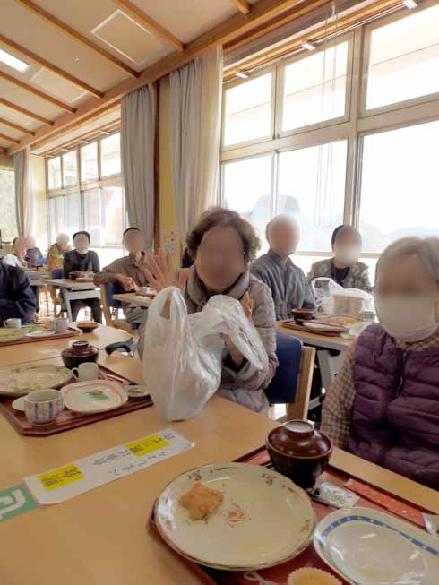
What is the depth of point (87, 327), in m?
1.82
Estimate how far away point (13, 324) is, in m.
1.81
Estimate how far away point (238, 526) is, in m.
0.55
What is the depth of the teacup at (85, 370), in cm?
115.3
